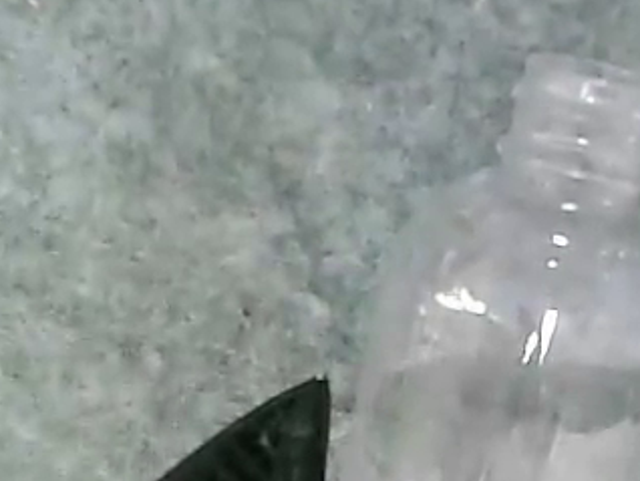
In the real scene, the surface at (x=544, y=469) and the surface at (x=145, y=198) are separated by 7.6 cm, point to point.
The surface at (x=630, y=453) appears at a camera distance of 14.4 cm.
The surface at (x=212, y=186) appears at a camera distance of 14.3 cm.
